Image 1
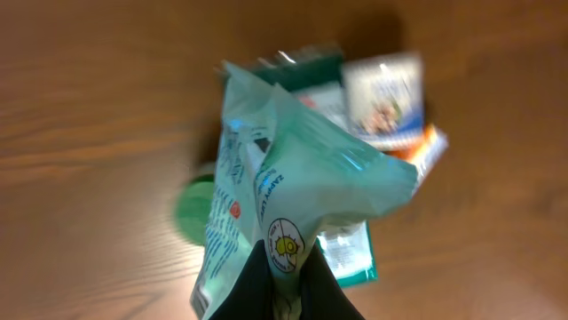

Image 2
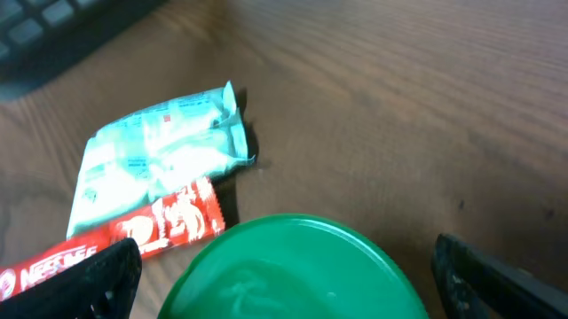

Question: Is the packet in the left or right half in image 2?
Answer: left

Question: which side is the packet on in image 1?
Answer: right

